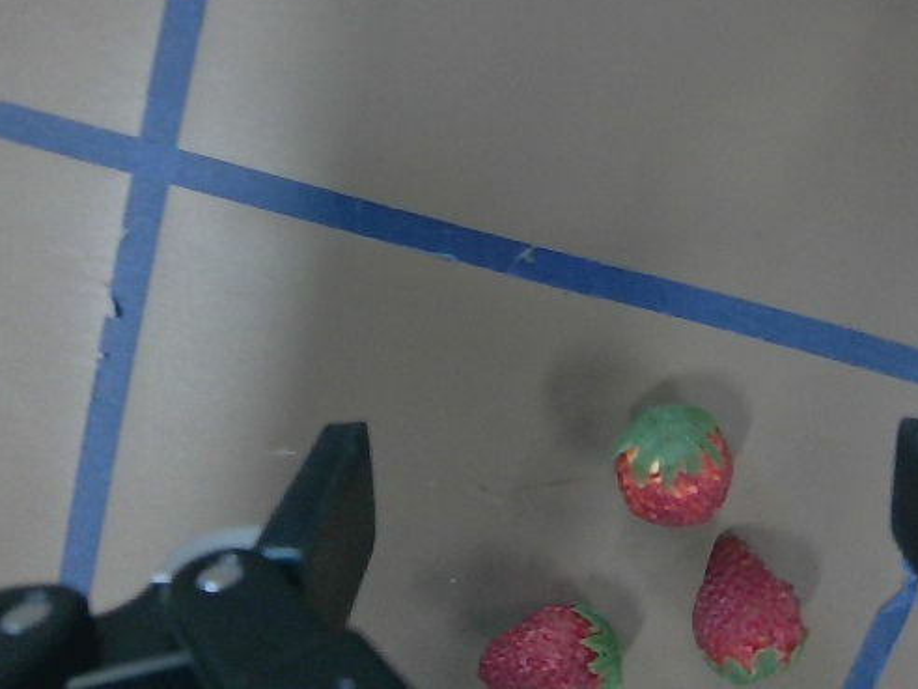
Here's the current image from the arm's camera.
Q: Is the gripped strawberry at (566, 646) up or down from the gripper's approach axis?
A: The gripper should go down.
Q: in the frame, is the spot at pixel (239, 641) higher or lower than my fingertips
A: The spot at pixel (239, 641) is lower in the frame.
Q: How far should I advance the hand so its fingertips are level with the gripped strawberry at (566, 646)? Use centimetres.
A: 6.2cm more.
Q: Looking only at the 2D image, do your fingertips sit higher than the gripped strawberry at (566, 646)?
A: Yes.
